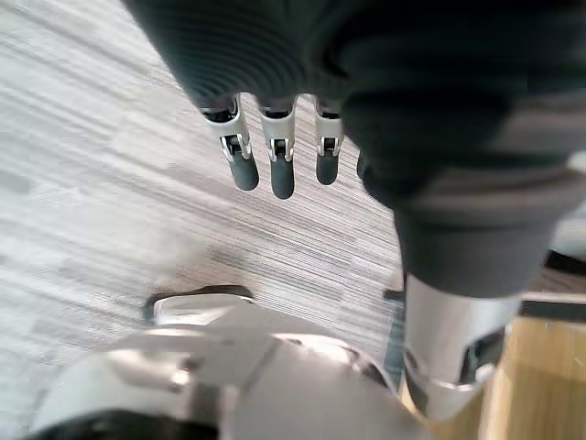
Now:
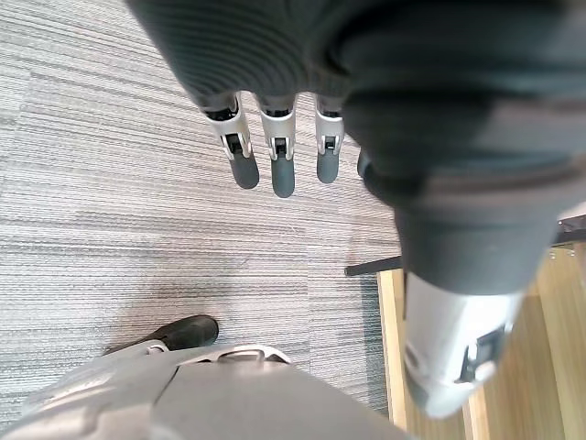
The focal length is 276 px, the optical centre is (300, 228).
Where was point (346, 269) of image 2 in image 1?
[385, 291]
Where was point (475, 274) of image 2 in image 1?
on the gripper
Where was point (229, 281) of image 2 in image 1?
[273, 265]
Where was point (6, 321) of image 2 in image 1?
[84, 237]
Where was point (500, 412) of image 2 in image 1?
out of view
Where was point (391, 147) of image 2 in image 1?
on the gripper
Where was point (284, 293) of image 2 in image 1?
[319, 294]
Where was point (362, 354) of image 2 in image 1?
hidden
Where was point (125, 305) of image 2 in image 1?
[181, 256]
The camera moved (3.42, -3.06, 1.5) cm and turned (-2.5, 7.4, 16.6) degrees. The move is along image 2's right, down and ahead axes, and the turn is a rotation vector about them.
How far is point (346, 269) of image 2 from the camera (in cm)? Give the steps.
Match in image 1: (385, 291)
Lens distortion: small
Without the rotation = (385, 291) rotated by (2.5, -7.4, -16.6) degrees = (359, 256)
Parallax in x = 359 − 346 = 13 px
Pixels from centre = 359 − 300 = 59 px
Depth = (focal length × move right − pixels from centre × move ahead) / parallax = (276 × 3.42 − 59 × 1.5) / 13 = (943.92 − 88.5) / 13 = 855.42 / 13 = 65.8 cm
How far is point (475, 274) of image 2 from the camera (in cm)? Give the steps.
Match in image 1: it moves with the camera, so can't triangulate
Estimated depth ≈ 6.2 cm
